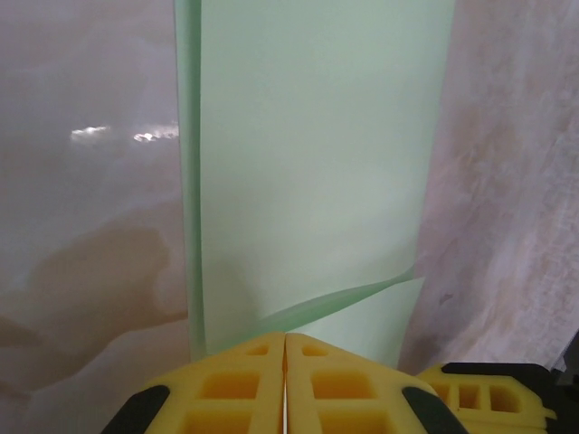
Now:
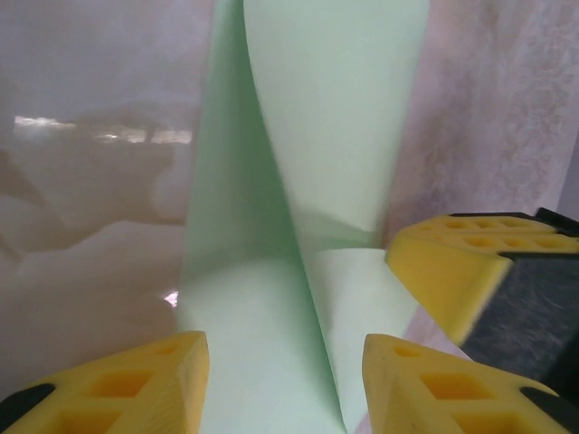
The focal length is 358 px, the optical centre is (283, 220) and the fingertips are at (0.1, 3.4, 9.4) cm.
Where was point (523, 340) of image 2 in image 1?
out of view
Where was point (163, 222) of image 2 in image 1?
[170, 320]
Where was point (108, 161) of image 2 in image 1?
[99, 281]
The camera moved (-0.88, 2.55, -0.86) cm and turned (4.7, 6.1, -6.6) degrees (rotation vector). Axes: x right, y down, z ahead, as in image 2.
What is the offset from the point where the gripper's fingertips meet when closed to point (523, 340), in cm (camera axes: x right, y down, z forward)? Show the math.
Same point in image 1: out of view, so can't triangulate
Depth ~ 11.4 cm
Right of the camera ~ 7.8 cm
Down from the camera ~ 3.9 cm
From the fingertips = (right, down, depth) - fingertips = (7.8, 3.9, 11.4) - (0.1, 3.4, 9.4) = (7.7, 0.5, 2.0) cm
Between the fingers? no
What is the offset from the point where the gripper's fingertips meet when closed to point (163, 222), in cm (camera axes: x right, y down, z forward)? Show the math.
Same point in image 1: (170, 320)
Lens distortion: small
Corrected for the turn = (170, 320) rotated by (-4.7, -6.1, 6.6) degrees = (109, 340)
Disparity in y = 340 - 222 = 118 px
Pixels from centre = 340 - 220 = 120 px
Depth = (focal length * move down - pixels from centre * move ahead) / disparity = (358 * 2.55 - 120 * (-0.86)) / 118 = (912.9 - (-103.2)) / 118 = 1016.1 / 118 = 8.6 cm
Right of the camera = (x - centre x) * depth / focal length = (163 - 283) * 8.6 / 358 = -2.9 cm
Down from the camera = (y - centre y) * depth / focal length = (222 - 220) * 8.6 / 358 = 0.0 cm
From the fingertips = (right, down, depth) - fingertips = (-2.9, 0.0, 8.6) - (0.1, 3.4, 9.4) = (-3.0, -3.4, -0.8) cm
Between the fingers? no
